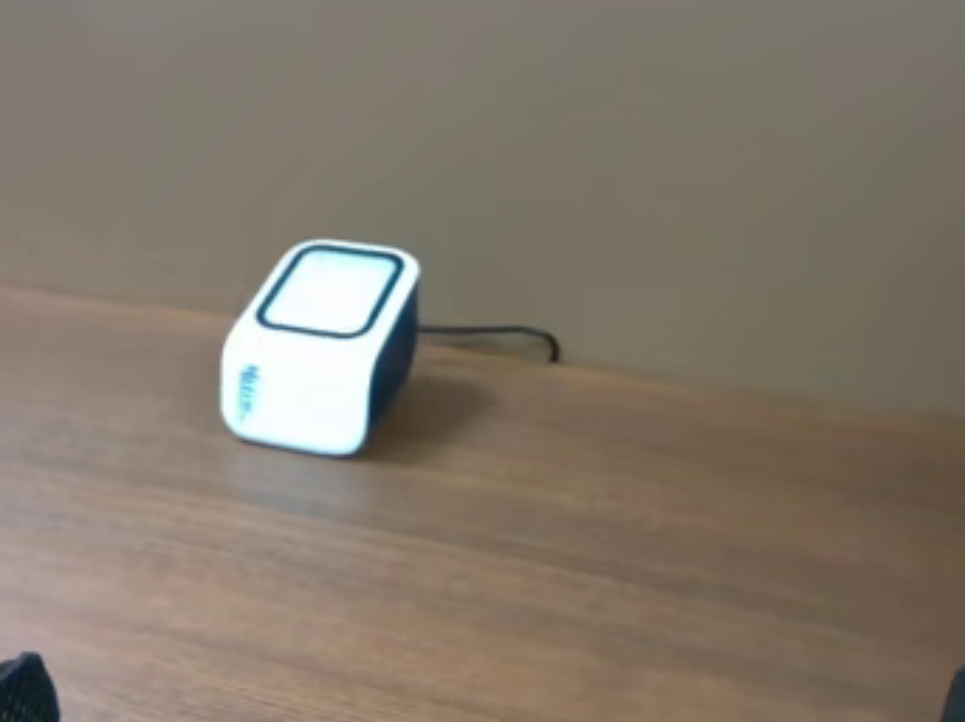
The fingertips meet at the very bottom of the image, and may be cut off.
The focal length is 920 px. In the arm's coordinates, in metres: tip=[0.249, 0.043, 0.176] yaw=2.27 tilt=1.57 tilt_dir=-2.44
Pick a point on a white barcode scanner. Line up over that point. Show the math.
White barcode scanner: at (320, 345)
Spot straight below the gripper: below the image
Gap right in the image ≈ -0.092 m
Gap up in the image ≈ 0.387 m
Image right, in the arm's axes = (cos(yaw), sin(yaw)) = (cos(2.27), sin(2.27)) = (-0.644, 0.765)
Image up, in the arm's axes = (-sin(yaw), cos(yaw)) = (-0.765, -0.644)
Move = gap right × image right + gap up × image up = -0.092 × (-0.644, 0.765) + 0.387 × (-0.765, -0.644) = (-0.237, -0.320) m
New position = tip + move = (0.249, 0.043) + (-0.237, -0.320) = (0.012, -0.277) m
Length of the move = √((-0.237)² + (-0.320)²) = 0.398 m
Lined up before moving (within 0.02 m)? 0.398 ≥ 0.02, so no
